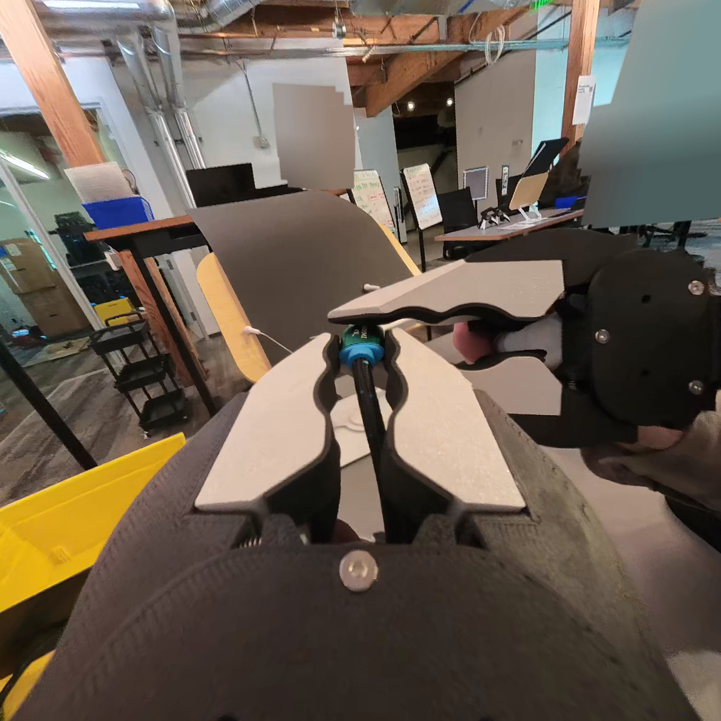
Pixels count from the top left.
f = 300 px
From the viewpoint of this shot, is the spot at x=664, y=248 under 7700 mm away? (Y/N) Y
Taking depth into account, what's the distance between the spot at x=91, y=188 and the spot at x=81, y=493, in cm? Best guess: 137.1 cm.
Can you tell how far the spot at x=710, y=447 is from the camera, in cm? It's about 17.6 cm away.
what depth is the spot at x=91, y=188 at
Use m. Somewhere near 1.197 m.
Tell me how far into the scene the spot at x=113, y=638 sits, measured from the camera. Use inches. The spot at x=113, y=638 sits about 1.7 in away.
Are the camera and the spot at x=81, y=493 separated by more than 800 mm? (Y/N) N
